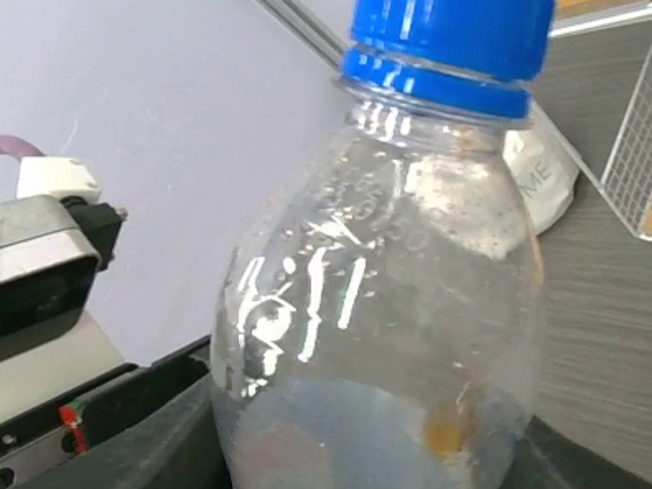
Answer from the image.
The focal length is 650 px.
**Range to the blue cap located at (447, 22) in cm? A rough figure will do.**
8 centimeters.

**Does the blue cap located at (447, 22) lie on the left-hand or right-hand side of the gripper?**
Right.

